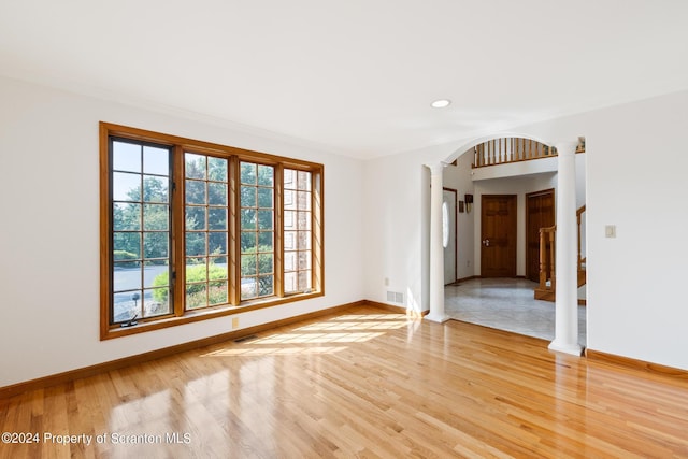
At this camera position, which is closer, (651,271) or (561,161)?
(651,271)

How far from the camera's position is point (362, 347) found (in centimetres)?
354

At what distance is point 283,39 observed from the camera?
210 centimetres

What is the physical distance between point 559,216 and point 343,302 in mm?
3232

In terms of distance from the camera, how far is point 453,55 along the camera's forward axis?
2287mm

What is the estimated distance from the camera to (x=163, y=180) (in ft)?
11.2

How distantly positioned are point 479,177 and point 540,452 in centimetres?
697

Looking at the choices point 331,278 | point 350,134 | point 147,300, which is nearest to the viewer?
point 147,300

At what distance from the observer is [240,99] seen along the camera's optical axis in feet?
10.1

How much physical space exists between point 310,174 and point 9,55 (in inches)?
128

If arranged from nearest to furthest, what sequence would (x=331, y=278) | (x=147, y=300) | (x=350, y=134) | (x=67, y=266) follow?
(x=67, y=266), (x=147, y=300), (x=350, y=134), (x=331, y=278)

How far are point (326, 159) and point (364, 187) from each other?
0.97 metres

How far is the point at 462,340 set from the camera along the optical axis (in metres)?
3.75

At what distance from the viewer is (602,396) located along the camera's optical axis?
2.51 metres

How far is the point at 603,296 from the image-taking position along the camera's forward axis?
10.4 feet

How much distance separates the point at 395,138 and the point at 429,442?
3523 mm

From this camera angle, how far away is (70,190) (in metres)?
2.79

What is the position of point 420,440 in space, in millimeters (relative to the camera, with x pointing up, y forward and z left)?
(-1336, 1982, -487)

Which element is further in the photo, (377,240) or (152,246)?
(377,240)

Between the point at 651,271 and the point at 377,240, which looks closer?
the point at 651,271

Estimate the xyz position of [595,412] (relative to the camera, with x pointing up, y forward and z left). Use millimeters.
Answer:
(-1337, 2287, -1836)

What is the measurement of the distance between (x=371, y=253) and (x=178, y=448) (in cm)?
391

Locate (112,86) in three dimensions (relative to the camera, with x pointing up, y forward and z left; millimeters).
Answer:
(1279, 2797, 2072)
